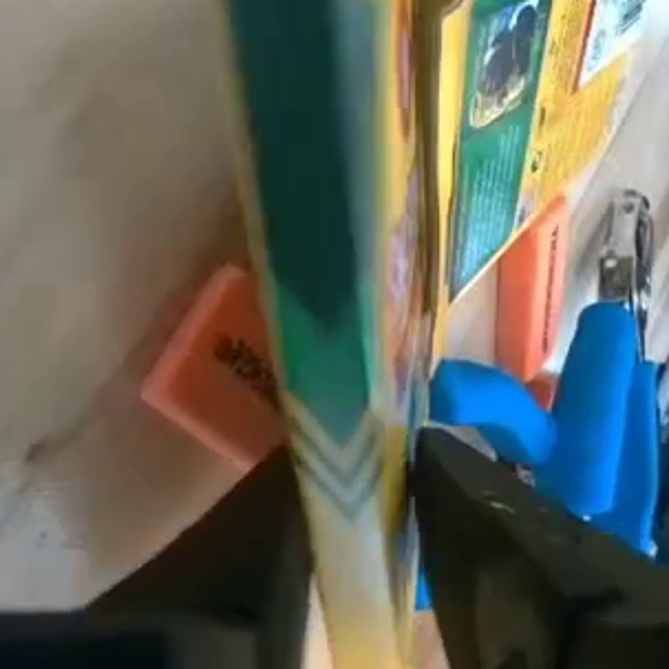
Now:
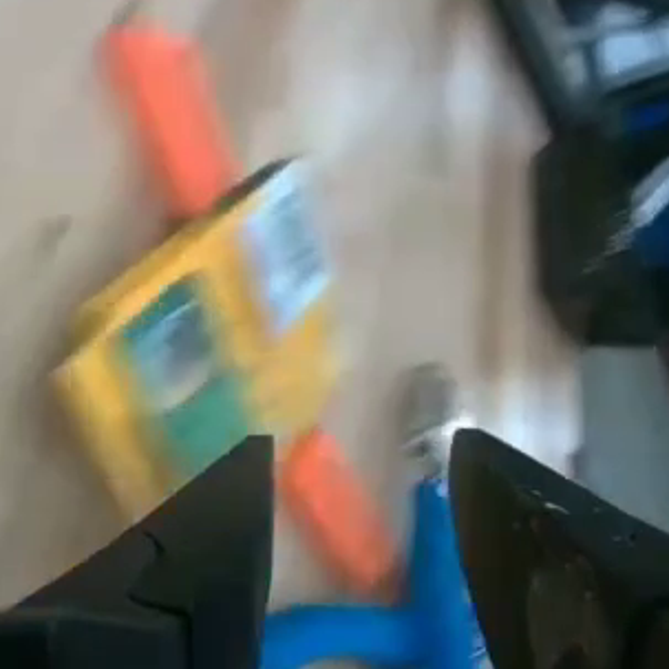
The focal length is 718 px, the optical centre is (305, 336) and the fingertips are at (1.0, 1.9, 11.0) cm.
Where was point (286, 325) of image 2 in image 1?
[595, 70]
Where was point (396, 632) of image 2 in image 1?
[543, 430]
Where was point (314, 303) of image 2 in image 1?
[619, 58]
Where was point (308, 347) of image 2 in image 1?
[596, 105]
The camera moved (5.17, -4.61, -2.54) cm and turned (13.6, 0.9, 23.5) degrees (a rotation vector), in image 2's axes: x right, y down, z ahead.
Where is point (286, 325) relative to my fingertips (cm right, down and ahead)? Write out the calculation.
Match in image 1: (595, 70)
Lens distortion: small
Without the rotation = (595, 70) rotated by (-13.6, -0.9, -23.5) degrees = (475, 166)
Shift in x = 475 - 286 = 189 px
Pixels from centre = 475 - 305 = 170 px
Depth = (focal length * move right - pixels from centre * move ahead) / shift = (718 * 5.17 - 170 * (-2.54)) / 189 = (3712.06 - (-431.8)) / 189 = 4143.86 / 189 = 21.9 cm
Right of the camera = (x - centre x) * depth / focal length = (286 - 305) * 21.9 / 718 = -0.6 cm
Down from the camera = (y - centre y) * depth / focal length = (325 - 336) * 21.9 / 718 = -0.3 cm
From the fingertips = (right, down, depth) - fingertips = (-0.6, -0.3, 21.9) - (1.0, 1.9, 11.0) = (-1.6, -2.2, 10.9) cm
Between the fingers? no
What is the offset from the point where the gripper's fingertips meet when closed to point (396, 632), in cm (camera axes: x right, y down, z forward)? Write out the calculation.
Match in image 1: (543, 430)
Lens distortion: small
Without the rotation = (543, 430) rotated by (-13.6, -0.9, -23.5) degrees = (595, 498)
Shift in x = 595 - 396 = 199 px
Pixels from centre = 595 - 305 = 290 px
Depth = (focal length * move right - pixels from centre * move ahead) / shift = (718 * 5.17 - 290 * (-2.54)) / 199 = (3712.06 - (-736.6)) / 199 = 4448.66 / 199 = 22.4 cm
Right of the camera = (x - centre x) * depth / focal length = (396 - 305) * 22.4 / 718 = 2.8 cm
Down from the camera = (y - centre y) * depth / focal length = (632 - 336) * 22.4 / 718 = 9.2 cm
From the fingertips = (right, down, depth) - fingertips = (2.8, 9.2, 22.4) - (1.0, 1.9, 11.0) = (1.8, 7.3, 11.4) cm
Between the fingers? no
